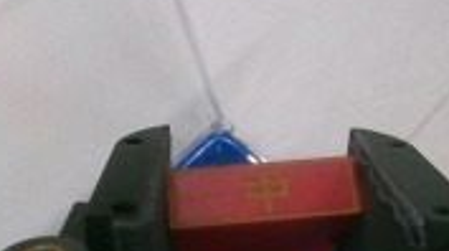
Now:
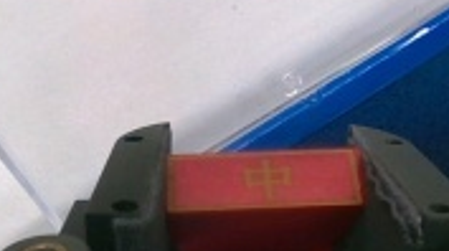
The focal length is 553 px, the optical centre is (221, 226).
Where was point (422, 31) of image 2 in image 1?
hidden
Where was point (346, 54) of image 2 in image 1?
hidden
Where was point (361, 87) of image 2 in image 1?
out of view
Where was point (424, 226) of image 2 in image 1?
on the gripper
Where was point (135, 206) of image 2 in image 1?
on the gripper
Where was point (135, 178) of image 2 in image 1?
on the gripper
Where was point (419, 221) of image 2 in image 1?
on the gripper
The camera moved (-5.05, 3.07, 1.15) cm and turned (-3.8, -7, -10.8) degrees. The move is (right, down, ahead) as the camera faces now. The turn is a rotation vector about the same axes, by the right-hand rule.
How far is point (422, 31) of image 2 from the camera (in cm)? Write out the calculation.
Same point in image 1: hidden, so can't triangulate
Depth by eye ≈ 14.0 cm
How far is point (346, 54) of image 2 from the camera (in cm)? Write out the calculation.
Same point in image 1: hidden, so can't triangulate
Depth by eye ≈ 16.0 cm
